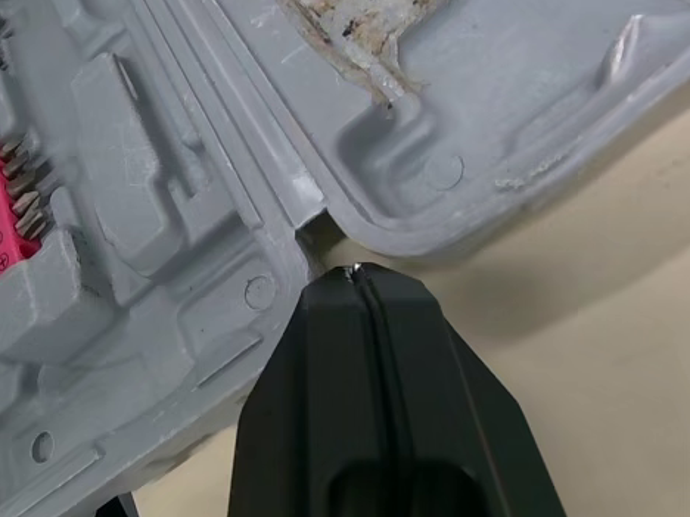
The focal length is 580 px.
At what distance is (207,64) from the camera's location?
0.13 metres

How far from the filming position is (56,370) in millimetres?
139

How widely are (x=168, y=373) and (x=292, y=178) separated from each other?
0.169 feet

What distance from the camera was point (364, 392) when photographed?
2.52 inches

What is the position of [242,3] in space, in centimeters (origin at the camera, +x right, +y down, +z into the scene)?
(-2.4, -6.0, 13.2)

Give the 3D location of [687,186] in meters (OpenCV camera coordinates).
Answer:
(0.058, -0.012, 0.102)

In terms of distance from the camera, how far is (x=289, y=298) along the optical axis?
0.342 ft

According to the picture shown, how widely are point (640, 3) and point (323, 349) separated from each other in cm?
9.0

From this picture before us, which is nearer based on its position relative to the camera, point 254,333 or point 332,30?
point 254,333

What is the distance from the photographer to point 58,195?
0.15 meters

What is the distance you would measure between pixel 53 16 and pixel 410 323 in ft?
0.57

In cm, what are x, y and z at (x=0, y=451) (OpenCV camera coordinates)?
(-8.6, 4.8, 13.8)

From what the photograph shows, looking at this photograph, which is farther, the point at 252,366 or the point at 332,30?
the point at 332,30

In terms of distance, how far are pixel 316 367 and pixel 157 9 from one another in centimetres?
11.6

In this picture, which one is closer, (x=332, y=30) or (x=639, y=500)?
(x=639, y=500)

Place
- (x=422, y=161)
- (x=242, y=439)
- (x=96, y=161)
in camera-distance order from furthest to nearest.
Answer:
1. (x=96, y=161)
2. (x=422, y=161)
3. (x=242, y=439)

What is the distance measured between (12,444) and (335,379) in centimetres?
11.3

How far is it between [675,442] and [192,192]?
0.11 m

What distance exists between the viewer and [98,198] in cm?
13.6

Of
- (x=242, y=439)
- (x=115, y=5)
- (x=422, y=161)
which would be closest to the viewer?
(x=242, y=439)

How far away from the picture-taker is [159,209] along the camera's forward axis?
5.18 inches

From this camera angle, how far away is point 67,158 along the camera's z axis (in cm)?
15.7

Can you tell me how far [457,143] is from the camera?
0.11m
